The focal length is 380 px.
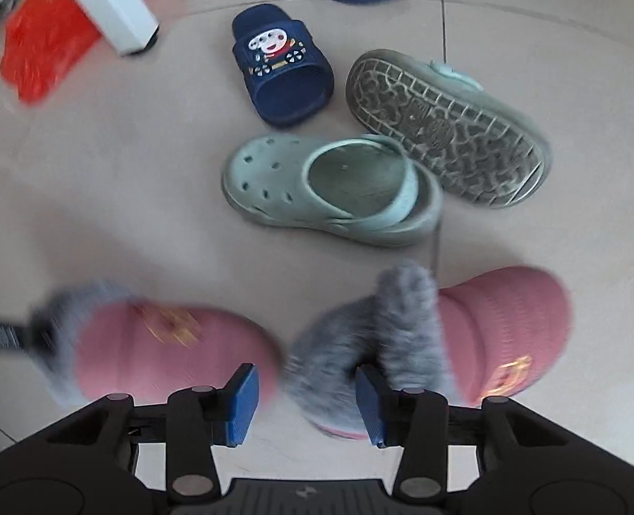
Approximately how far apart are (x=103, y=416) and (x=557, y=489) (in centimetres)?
9.6

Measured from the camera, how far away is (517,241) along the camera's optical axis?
27.6 centimetres

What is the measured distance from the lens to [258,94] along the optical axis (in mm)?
334

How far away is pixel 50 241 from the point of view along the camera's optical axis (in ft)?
1.239

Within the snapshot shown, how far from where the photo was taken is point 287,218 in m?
0.287

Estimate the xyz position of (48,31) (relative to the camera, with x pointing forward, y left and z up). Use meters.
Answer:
(0.455, 0.437, 0.383)

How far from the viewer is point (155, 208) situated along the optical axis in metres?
0.351

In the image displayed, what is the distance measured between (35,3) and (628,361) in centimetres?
89.4

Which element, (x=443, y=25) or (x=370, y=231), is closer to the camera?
(x=370, y=231)

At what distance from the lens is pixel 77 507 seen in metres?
0.042

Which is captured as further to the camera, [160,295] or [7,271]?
[7,271]

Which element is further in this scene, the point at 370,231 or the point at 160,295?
the point at 160,295

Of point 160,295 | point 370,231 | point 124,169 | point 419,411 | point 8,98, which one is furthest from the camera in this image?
point 8,98

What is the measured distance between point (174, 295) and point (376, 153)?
199 mm

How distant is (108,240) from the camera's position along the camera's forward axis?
0.354 m

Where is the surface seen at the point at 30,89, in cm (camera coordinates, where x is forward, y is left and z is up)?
(48.9, 47.7, 29.3)

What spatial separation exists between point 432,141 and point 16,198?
1.732 feet

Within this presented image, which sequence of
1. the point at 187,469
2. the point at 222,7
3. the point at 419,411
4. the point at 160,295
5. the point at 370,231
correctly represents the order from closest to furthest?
the point at 187,469, the point at 419,411, the point at 370,231, the point at 160,295, the point at 222,7

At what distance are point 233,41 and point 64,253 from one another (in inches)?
12.32

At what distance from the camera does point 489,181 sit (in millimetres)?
261

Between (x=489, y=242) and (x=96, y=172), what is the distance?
0.408 m

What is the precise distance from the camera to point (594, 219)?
0.270 metres

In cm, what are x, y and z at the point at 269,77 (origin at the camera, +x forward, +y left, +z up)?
(32.3, 4.1, 16.0)
